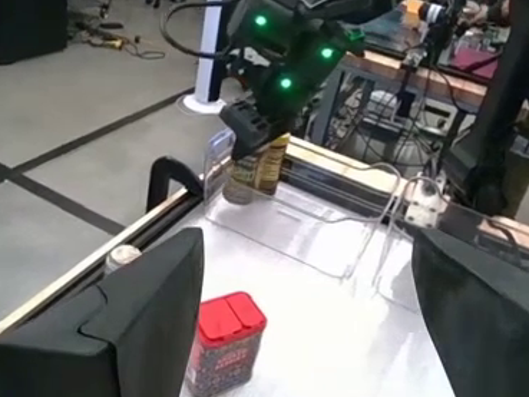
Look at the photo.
- finger-to-red tin at pixel 224,337 gap: 12.5 inches.
